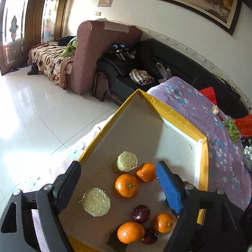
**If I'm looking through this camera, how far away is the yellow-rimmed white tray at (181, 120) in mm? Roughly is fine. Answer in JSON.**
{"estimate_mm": 282}

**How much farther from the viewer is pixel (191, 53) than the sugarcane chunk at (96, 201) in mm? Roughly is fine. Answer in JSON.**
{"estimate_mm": 1109}

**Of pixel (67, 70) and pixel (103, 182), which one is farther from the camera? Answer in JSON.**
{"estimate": "pixel (67, 70)"}

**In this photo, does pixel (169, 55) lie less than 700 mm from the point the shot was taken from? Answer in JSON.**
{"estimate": false}

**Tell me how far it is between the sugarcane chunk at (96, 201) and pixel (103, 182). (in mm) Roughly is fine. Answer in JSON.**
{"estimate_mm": 45}

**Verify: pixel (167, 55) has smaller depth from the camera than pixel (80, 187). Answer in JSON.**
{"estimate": false}

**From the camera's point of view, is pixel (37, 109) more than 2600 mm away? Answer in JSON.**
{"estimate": false}

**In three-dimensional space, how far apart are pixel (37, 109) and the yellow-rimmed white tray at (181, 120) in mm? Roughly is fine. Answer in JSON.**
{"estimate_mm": 1427}

